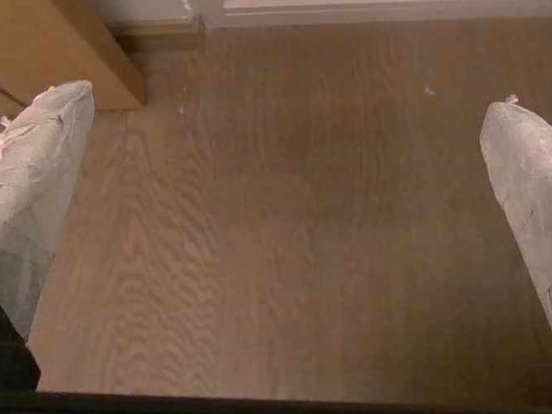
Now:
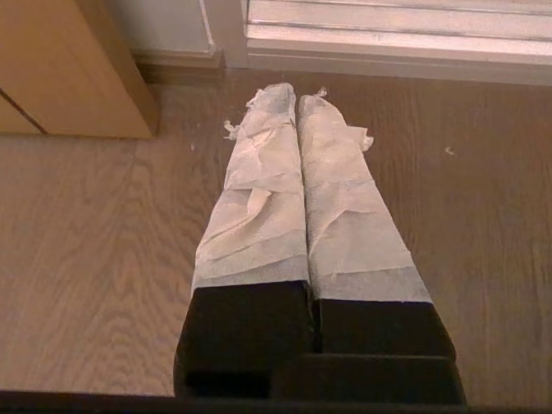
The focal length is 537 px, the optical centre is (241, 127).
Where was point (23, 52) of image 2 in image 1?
[5, 46]
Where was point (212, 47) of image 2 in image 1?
[188, 12]
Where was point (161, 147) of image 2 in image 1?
[151, 114]
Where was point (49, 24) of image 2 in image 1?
[27, 18]
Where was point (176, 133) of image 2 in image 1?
[164, 99]
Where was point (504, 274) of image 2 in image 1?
[487, 202]
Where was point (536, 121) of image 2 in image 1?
[511, 53]
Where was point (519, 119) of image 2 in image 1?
[495, 52]
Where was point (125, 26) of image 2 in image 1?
[101, 2]
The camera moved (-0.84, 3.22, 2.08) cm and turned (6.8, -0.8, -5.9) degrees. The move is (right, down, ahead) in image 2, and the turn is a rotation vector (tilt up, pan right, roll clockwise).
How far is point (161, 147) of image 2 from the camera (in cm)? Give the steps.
In image 1: (151, 114)
Lens distortion: small
Without the rotation = (151, 114) rotated by (-6.8, 0.8, 5.9) degrees = (157, 169)
Parallax in y = 169 - 147 = 22 px
Pixels from centre = 169 - 127 = 42 px
Depth = (focal length * move down - pixels from centre * move ahead) / parallax = (537 * 3.22 - 42 * 2.08) / 22 = (1729.14 - 87.36) / 22 = 1641.78 / 22 = 74.6 cm
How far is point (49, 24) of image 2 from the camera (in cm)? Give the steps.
In image 1: (27, 18)
Lens distortion: small
Without the rotation = (27, 18) rotated by (-6.8, 0.8, 5.9) degrees = (48, 63)
Parallax in y = 63 - 24 = 39 px
Pixels from centre = 63 - 127 = -64 px
Depth = (focal length * move down - pixels from centre * move ahead) / parallax = (537 * 3.22 - (-64) * 2.08) / 39 = (1729.14 - (-133.12)) / 39 = 1862.26 / 39 = 47.8 cm
